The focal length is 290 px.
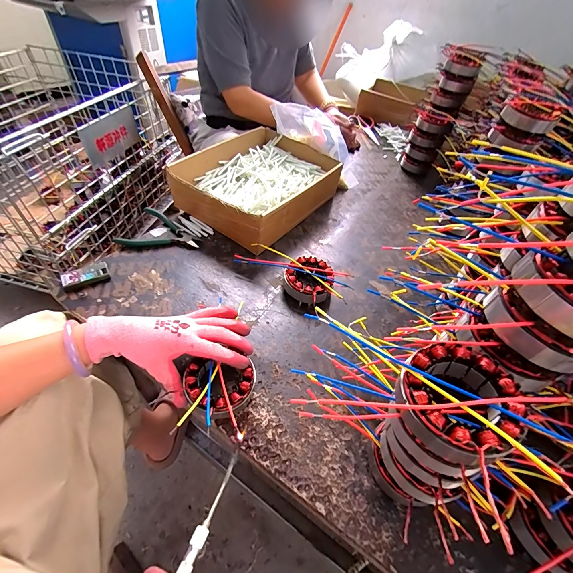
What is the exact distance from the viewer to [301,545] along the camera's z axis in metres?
0.715

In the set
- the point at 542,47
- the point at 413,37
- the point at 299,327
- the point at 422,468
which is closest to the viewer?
the point at 422,468

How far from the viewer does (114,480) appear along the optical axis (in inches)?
16.57

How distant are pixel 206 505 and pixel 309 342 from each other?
1.990ft

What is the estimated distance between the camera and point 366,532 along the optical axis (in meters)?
0.310

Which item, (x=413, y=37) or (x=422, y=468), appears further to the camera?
(x=413, y=37)

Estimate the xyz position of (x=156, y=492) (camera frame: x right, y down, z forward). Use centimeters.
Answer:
(-33.6, 53.3, 76.4)

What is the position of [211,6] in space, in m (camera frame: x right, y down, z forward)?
(-0.190, -0.708, 0.747)

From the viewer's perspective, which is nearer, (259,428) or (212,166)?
(259,428)

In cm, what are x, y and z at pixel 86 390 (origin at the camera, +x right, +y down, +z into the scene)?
(-27.0, 14.0, 39.8)

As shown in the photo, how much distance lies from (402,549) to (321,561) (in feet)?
1.792

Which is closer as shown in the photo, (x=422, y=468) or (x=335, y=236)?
(x=422, y=468)

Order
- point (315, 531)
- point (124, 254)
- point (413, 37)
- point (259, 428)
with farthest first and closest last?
point (413, 37) > point (315, 531) > point (124, 254) > point (259, 428)

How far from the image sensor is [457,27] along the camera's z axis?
142.8 centimetres

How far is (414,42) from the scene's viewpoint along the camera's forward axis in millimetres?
1200

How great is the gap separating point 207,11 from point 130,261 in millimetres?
698

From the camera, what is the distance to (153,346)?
1.147ft

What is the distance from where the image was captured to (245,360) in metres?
0.370

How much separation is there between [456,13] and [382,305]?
1.706 meters

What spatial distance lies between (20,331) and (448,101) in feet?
3.532

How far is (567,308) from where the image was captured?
213 mm

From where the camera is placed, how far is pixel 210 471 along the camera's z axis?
0.807 meters

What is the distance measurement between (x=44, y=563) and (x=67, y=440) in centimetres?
12.1
